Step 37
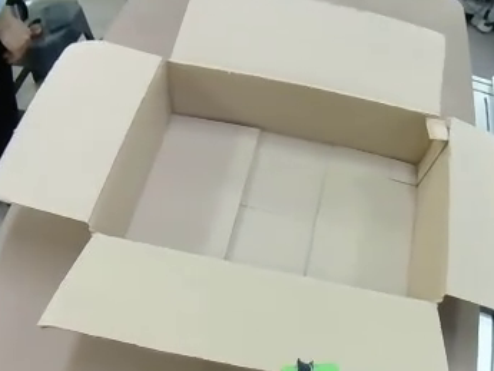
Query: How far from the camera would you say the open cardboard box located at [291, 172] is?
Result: Estimated at 26.3 inches.
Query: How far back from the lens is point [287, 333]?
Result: 17.4 inches from the camera.
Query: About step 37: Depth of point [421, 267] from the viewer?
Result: The depth is 21.9 inches.
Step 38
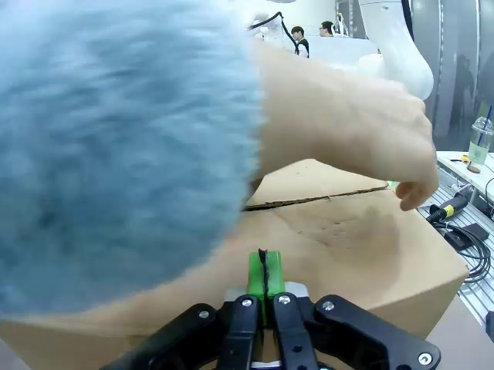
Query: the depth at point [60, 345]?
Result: Roughly 5.0 inches.
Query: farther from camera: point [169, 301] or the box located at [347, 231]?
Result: The farther one is the box located at [347, 231].
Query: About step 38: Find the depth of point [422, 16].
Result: Looks like 93.4 inches.
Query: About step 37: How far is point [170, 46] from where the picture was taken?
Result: About 31.2 inches.
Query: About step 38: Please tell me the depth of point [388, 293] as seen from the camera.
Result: Looks like 5.8 inches.
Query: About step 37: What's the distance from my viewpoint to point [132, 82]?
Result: Its depth is about 23.3 inches.
